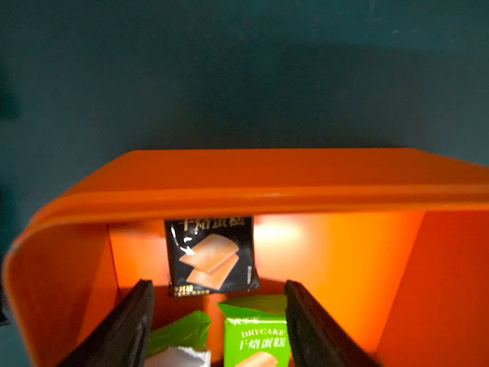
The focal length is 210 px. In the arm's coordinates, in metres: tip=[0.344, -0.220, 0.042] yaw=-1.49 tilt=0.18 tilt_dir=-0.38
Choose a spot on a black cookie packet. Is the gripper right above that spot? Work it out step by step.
Black cookie packet: at (211, 257)
Where the gripper would land: (219, 282)
Gap right in the picture ~ -0.004 m
Gap up in the picture ~ 0.013 m
Picture right, in the arm's axes = (cos(yaw), sin(yaw)) = (cos(-1.49), sin(-1.49)) = (0.081, -0.997)
Picture up, in the arm's axes = (-sin(yaw), cos(yaw)) = (0.997, 0.081)
Move = gap right * picture right + gap up * picture up = -0.004 * (0.081, -0.997) + 0.013 * (0.997, 0.081) = (0.013, 0.005) m
Target = tip + move = (0.344, -0.220) + (0.013, 0.005) = (0.357, -0.215) m
Length of the move = sqrt(0.013**2 + 0.005**2) = 0.014 m
Lined up (within 0.02 m)? 0.014 < 0.02, so yes
